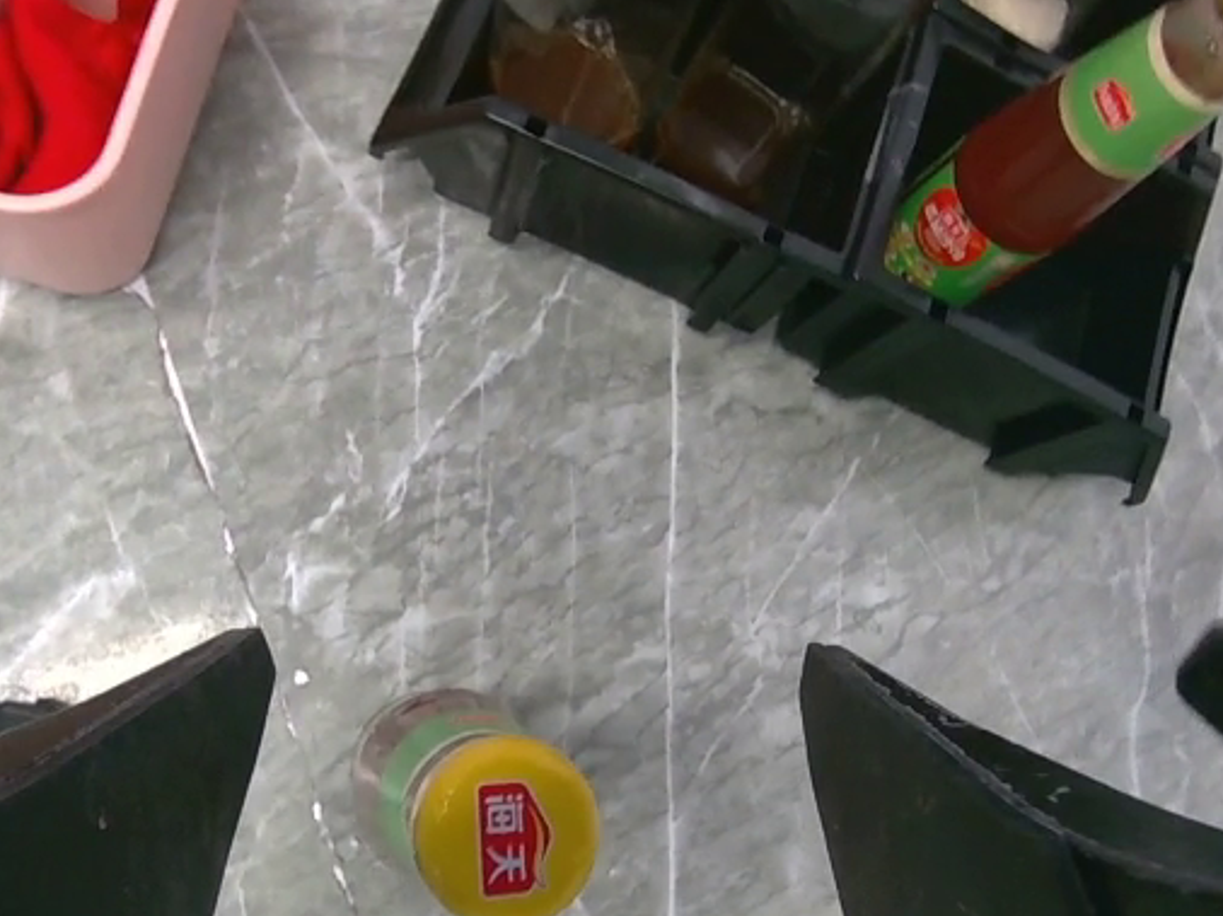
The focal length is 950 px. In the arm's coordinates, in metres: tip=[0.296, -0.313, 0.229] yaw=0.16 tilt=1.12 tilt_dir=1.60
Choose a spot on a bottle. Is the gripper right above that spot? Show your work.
Bottle: pixel (1062, 153)
Where the gripper would land: (404, 714)
Offset right in the image: about 0.182 m
Offset up in the image: about 0.172 m
Image right, in the arm's axes = (cos(yaw), sin(yaw)) = (cos(0.16), sin(0.16)) = (0.987, 0.159)
Image up, in the arm's axes = (-sin(yaw), cos(yaw)) = (-0.159, 0.987)
Move = offset right * image right + offset up * image up = 0.182 * (0.987, 0.159) + 0.172 * (-0.159, 0.987) = (0.152, 0.199) m
New position = tip + move = (0.296, -0.313) + (0.152, 0.199) = (0.448, -0.114) m
Distance to move = sqrt(0.152^2 + 0.199^2) = 0.250 m
Lined up (within 0.02 m)? 0.250 >= 0.02, so no
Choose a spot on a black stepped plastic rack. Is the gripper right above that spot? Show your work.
Black stepped plastic rack: pixel (1045, 373)
Where the gripper would land: (404, 714)
Offset right in the image: about 0.212 m
Offset up in the image: about 0.122 m
Image right, in the arm's axes = (cos(yaw), sin(yaw)) = (cos(0.16), sin(0.16)) = (0.987, 0.159)
Image up, in the arm's axes = (-sin(yaw), cos(yaw)) = (-0.159, 0.987)
Move = offset right * image right + offset up * image up = 0.212 * (0.987, 0.159) + 0.122 * (-0.159, 0.987) = (0.190, 0.154) m
New position = tip + move = (0.296, -0.313) + (0.190, 0.154) = (0.486, -0.159) m
Distance to move = sqrt(0.190^2 + 0.154^2) = 0.245 m
Lined up (within 0.02 m)? 0.245 >= 0.02, so no
